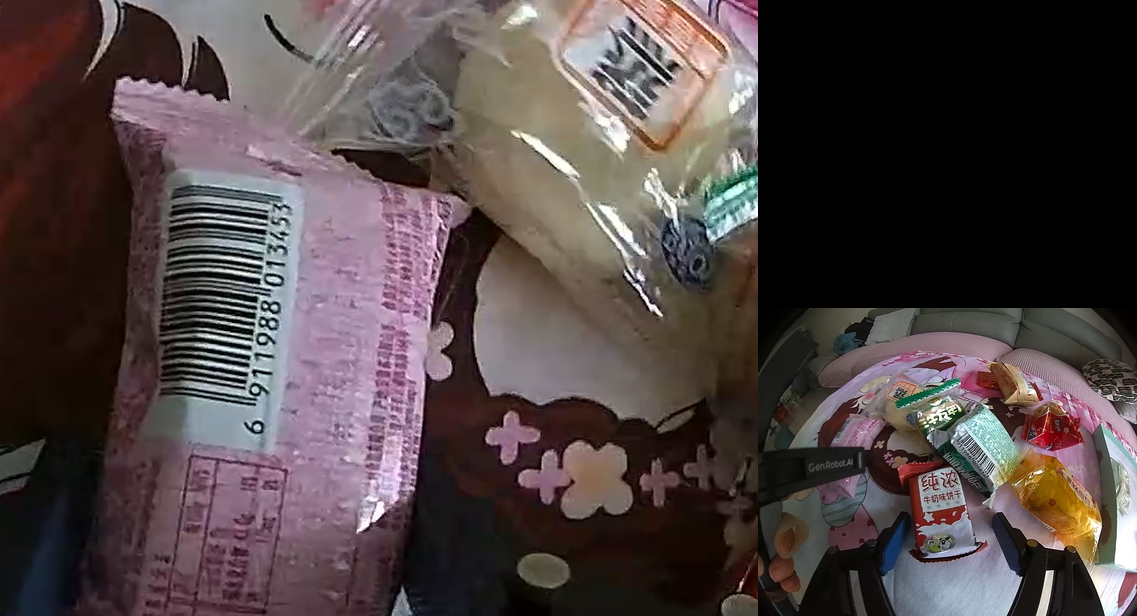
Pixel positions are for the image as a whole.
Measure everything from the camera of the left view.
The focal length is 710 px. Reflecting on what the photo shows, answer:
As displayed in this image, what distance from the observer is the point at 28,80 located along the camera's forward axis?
4.89 inches

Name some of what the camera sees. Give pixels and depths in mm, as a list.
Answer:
- pink packet (254, 444): 91 mm

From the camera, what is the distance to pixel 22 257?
0.115 metres

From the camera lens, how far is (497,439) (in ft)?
0.442

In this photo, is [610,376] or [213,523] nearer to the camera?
[213,523]

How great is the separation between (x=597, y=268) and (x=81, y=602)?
105 mm

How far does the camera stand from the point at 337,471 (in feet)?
0.311

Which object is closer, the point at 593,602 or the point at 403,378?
the point at 593,602

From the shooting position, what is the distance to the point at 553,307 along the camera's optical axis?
0.146 meters

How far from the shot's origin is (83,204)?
12.2cm

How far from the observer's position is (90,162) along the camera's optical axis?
0.124m

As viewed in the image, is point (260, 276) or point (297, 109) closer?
point (260, 276)

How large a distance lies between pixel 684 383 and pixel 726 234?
49mm

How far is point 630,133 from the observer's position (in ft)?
0.383

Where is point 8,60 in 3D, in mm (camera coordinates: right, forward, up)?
(-74, 124, 50)

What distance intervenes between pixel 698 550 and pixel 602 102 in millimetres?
95

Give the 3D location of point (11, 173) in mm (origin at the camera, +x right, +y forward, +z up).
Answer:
(-68, 118, 25)

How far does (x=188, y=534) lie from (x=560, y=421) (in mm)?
80
